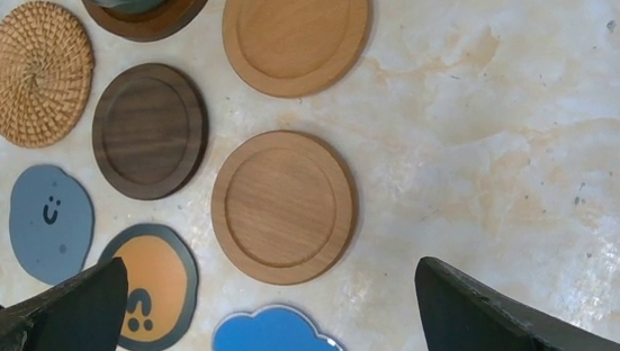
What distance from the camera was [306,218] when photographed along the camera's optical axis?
27.8cm

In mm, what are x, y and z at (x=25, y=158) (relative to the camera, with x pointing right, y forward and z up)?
(-216, 356, 13)

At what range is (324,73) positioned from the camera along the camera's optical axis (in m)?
0.278

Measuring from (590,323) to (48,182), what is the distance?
35.1 centimetres

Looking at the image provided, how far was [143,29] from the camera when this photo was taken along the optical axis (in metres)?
0.316

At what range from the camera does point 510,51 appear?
0.253m

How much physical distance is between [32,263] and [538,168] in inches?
13.56

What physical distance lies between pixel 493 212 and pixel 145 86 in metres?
0.226

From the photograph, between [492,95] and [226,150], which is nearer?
[492,95]

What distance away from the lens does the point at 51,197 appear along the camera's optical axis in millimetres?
345

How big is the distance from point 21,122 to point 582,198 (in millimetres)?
367

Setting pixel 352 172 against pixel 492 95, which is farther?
pixel 352 172

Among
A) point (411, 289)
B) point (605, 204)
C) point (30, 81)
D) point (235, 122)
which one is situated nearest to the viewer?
point (605, 204)

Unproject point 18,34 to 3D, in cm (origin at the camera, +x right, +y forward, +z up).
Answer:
(-21.8, 35.5, 10.6)

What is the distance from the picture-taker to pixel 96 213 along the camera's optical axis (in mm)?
333

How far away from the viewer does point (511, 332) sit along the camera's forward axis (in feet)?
0.295

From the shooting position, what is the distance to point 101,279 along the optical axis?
121 mm

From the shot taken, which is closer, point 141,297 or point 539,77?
point 539,77

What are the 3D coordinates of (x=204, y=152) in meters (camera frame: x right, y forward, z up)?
(-0.067, 0.305, 0.014)

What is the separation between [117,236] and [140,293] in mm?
42

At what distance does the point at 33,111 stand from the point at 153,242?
0.457ft

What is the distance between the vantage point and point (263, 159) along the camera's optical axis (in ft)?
0.945

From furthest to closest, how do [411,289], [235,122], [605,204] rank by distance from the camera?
[235,122]
[411,289]
[605,204]
